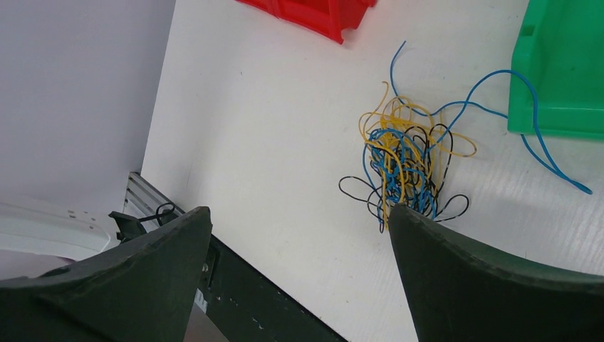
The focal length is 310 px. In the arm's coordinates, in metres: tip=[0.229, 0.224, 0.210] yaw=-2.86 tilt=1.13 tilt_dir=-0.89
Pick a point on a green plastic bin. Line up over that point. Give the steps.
Green plastic bin: at (558, 51)
Going straight down, the gripper lands at: (431, 207)
Offset right in the image ~ 0.105 m
Offset up in the image ~ 0.124 m
Image right, in the arm's axes = (cos(yaw), sin(yaw)) = (cos(-2.86), sin(-2.86)) = (-0.961, -0.278)
Image up, in the arm's axes = (-sin(yaw), cos(yaw)) = (0.278, -0.961)
Move = offset right * image right + offset up * image up = 0.105 * (-0.961, -0.278) + 0.124 * (0.278, -0.961) = (-0.066, -0.148) m
Target = tip + move = (0.229, 0.224) + (-0.066, -0.148) = (0.163, 0.076) m
Length of the move = sqrt((-0.066)**2 + (-0.148)**2) = 0.162 m
Already lined up (within 0.02 m)? 0.162 >= 0.02, so no
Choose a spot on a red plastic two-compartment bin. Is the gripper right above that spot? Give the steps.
Red plastic two-compartment bin: at (327, 16)
Going straight down, the gripper lands at: (431, 207)
Offset right in the image ~ -0.084 m
Offset up in the image ~ 0.210 m
Image right, in the arm's axes = (cos(yaw), sin(yaw)) = (cos(-2.86), sin(-2.86)) = (-0.961, -0.278)
Image up, in the arm's axes = (-sin(yaw), cos(yaw)) = (0.278, -0.961)
Move = offset right * image right + offset up * image up = -0.084 * (-0.961, -0.278) + 0.210 * (0.278, -0.961) = (0.139, -0.178) m
Target = tip + move = (0.229, 0.224) + (0.139, -0.178) = (0.368, 0.046) m
Length of the move = sqrt(0.139**2 + (-0.178)**2) = 0.226 m
Lined up (within 0.02 m)? 0.226 >= 0.02, so no
